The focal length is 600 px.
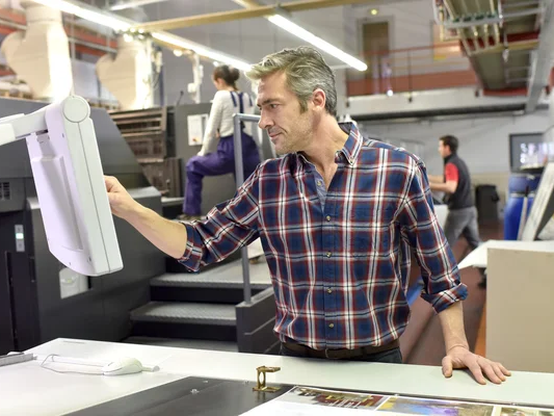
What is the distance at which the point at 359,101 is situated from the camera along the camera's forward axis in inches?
568

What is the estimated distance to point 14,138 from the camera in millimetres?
1044

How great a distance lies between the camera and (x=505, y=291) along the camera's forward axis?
2.61 metres

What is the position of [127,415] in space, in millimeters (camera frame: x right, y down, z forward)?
(-295, 408, 1179)

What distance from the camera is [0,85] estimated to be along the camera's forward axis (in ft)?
23.1

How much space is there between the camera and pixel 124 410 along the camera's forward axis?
1.21 metres

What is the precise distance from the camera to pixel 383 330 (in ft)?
5.17

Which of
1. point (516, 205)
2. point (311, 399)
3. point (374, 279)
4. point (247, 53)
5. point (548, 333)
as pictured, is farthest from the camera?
point (247, 53)

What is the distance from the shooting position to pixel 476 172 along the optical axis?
1549 centimetres

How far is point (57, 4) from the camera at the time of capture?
534cm

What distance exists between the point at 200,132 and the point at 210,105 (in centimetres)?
28

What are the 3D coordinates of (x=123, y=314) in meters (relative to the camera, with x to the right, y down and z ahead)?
(-1.02, 0.71, 3.97)

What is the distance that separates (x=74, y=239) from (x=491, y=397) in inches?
35.0

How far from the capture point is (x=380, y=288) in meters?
1.57

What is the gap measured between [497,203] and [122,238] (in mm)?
12056

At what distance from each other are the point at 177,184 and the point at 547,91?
10492mm

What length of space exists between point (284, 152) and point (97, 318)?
2.53 meters

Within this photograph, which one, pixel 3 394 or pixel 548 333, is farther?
pixel 548 333

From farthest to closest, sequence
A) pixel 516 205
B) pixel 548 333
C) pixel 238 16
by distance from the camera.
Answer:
pixel 238 16 > pixel 516 205 > pixel 548 333

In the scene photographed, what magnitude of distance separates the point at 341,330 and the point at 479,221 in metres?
13.0

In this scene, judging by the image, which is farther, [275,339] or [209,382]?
[275,339]

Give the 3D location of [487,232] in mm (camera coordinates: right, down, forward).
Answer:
(3838, 444, 10959)

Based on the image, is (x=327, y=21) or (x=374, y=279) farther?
(x=327, y=21)
